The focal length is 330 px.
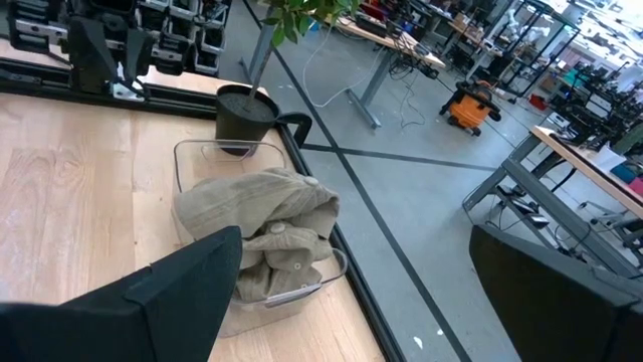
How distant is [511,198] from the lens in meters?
2.497

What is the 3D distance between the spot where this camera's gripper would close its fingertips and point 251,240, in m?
0.264

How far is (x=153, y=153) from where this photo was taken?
1.805 feet

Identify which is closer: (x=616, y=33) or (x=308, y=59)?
(x=308, y=59)

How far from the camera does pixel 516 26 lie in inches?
189.81

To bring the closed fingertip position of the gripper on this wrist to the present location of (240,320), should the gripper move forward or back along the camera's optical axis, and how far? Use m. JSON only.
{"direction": "forward", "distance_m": 0.294}

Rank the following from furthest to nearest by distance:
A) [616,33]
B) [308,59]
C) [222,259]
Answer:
1. [616,33]
2. [308,59]
3. [222,259]

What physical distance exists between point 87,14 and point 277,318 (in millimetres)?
443

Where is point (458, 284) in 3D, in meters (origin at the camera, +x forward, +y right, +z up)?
(1.902, 0.801, -0.600)

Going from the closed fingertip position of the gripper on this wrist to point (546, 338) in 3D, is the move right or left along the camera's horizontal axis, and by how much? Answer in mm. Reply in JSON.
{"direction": "right", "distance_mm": 41}

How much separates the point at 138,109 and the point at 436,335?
5.172ft

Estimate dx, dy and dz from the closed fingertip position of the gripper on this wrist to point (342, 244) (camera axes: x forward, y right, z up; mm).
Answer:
(447, 22, -89)

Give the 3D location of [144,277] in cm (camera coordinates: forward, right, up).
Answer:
(6.9, -3.8, -2.0)

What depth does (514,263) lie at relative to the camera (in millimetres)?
84

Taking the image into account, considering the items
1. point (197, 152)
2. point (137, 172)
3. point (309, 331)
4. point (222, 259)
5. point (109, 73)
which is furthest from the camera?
point (197, 152)

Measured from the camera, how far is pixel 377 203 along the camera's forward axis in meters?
2.147

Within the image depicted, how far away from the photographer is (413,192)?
2447mm

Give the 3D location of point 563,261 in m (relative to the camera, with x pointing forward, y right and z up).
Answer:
(0.076, 0.057, -0.019)

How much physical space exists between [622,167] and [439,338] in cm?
152.0

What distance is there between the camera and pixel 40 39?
35.7 centimetres

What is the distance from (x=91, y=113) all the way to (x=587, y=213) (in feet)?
14.315

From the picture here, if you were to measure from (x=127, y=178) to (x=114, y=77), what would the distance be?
0.178m

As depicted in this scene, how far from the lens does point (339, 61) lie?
3885 mm

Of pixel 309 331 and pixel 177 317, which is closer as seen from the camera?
pixel 177 317

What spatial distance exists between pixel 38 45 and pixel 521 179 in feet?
8.497

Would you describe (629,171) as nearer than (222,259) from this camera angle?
No

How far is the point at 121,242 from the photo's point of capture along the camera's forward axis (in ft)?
1.367
